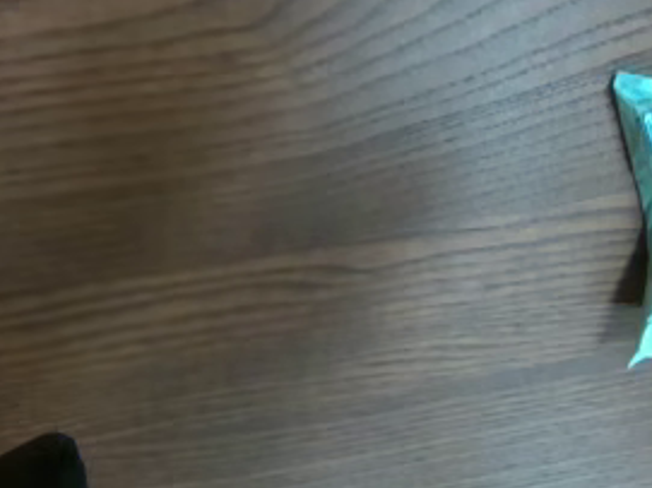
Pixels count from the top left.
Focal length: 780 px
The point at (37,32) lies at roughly 34 cm from the camera.
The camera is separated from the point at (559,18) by 32 cm.
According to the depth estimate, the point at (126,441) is 37 cm from the camera.
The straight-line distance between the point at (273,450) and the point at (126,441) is 6 cm.
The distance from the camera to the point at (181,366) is 36 cm.
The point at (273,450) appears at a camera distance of 37 cm.
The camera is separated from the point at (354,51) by 33 cm.
